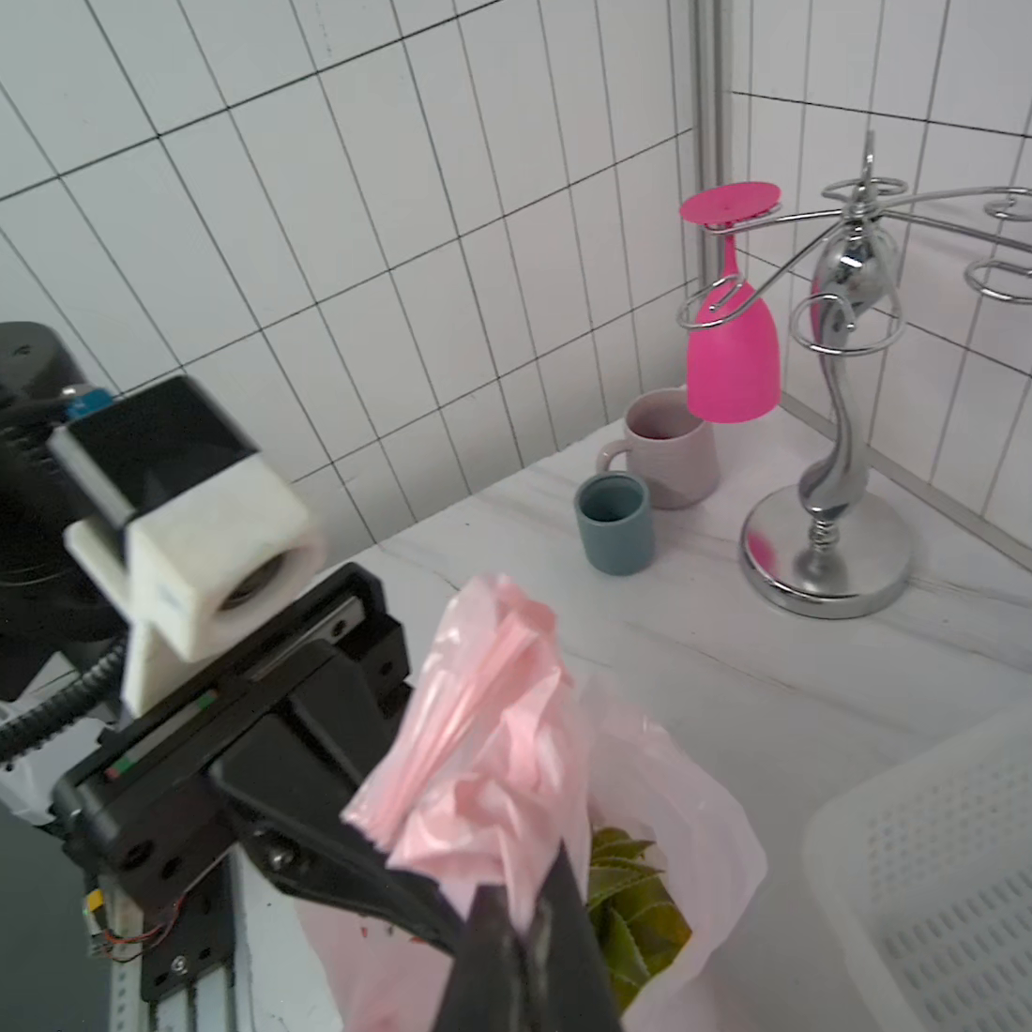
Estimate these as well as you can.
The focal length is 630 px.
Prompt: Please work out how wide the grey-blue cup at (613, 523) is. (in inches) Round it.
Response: 3 in

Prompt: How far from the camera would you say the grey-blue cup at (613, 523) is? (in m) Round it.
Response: 0.60 m

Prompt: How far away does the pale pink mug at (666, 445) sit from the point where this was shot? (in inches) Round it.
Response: 25 in

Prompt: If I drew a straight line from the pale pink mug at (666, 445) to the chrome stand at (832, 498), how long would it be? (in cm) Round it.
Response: 16 cm

